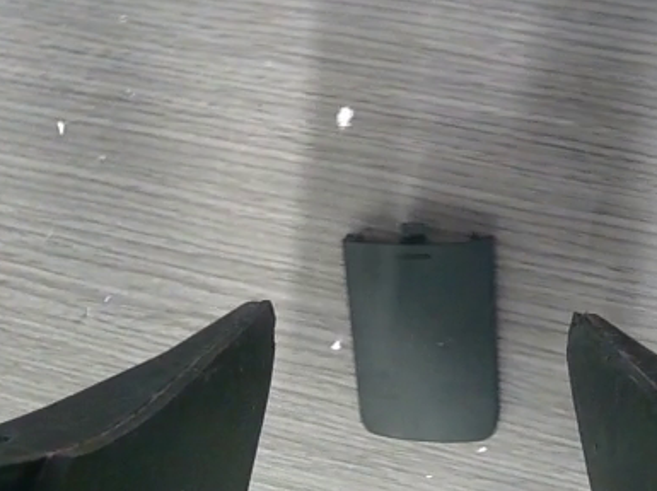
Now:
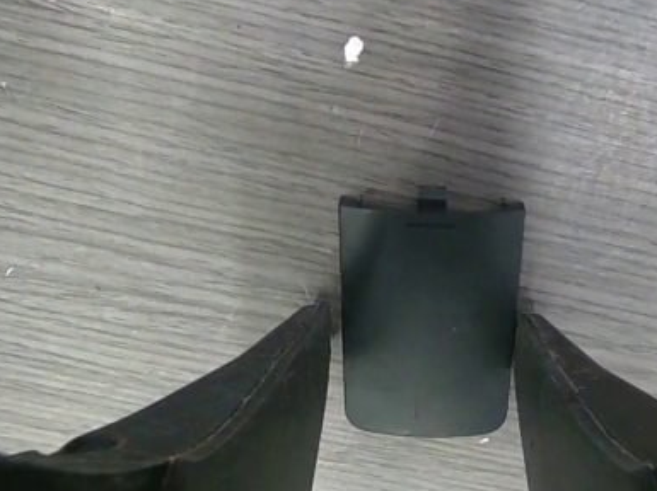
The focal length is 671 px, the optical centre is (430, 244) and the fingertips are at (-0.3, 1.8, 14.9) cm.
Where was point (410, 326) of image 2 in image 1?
[404, 342]
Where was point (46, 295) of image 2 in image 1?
[133, 317]
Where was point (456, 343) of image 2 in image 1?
[444, 357]
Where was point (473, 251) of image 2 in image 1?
[449, 277]
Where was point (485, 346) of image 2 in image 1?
[470, 360]
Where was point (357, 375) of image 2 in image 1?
[366, 385]
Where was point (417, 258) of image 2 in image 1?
[402, 282]
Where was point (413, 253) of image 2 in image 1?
[402, 279]
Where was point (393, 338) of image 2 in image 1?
[392, 352]
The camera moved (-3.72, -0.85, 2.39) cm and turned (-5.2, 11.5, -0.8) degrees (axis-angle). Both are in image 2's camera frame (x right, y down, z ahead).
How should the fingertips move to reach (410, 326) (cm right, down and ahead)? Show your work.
Match in image 1: (404, 342)
Lens distortion: small
Without the rotation = (404, 342) rotated by (5.2, -11.5, 0.8) degrees = (266, 281)
Shift in x = 266 - 410 = -144 px
Pixels from centre = 266 - 430 = -164 px
Depth = (focal length * move right - pixels from centre * move ahead) / shift = (671 * (-3.72) - (-164) * 2.39) / (-144) = (-2496.12 - (-391.96)) / (-144) = -2104.16 / (-144) = 14.6 cm
Right of the camera = (x - centre x) * depth / focal length = (410 - 430) * 14.6 / 671 = -0.4 cm
Down from the camera = (y - centre y) * depth / focal length = (326 - 244) * 14.6 / 671 = 1.8 cm
Offset = (right, down, depth) - fingertips = (-0.4, 1.8, 14.6) - (-0.3, 1.8, 14.9) = (-0.1, 0.0, -0.3) cm
Between the fingers? yes
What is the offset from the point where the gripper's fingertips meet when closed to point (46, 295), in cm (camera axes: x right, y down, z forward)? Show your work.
Match in image 1: (133, 317)
Lens distortion: small
Without the rotation = (133, 317) rotated by (5.2, -11.5, 0.8) degrees = (-45, 255)
Shift in x = -45 - 46 = -91 px
Pixels from centre = -45 - 430 = -475 px
Depth = (focal length * move right - pixels from centre * move ahead) / shift = (671 * (-3.72) - (-475) * 2.39) / (-91) = (-2496.12 - (-1135.25)) / (-91) = -1360.87 / (-91) = 15.0 cm
Right of the camera = (x - centre x) * depth / focal length = (46 - 430) * 15.0 / 671 = -8.6 cm
Down from the camera = (y - centre y) * depth / focal length = (295 - 244) * 15.0 / 671 = 1.1 cm
Offset = (right, down, depth) - fingertips = (-8.6, 1.1, 15.0) - (-0.3, 1.8, 14.9) = (-8.3, -0.7, 0.1) cm
Between the fingers? no
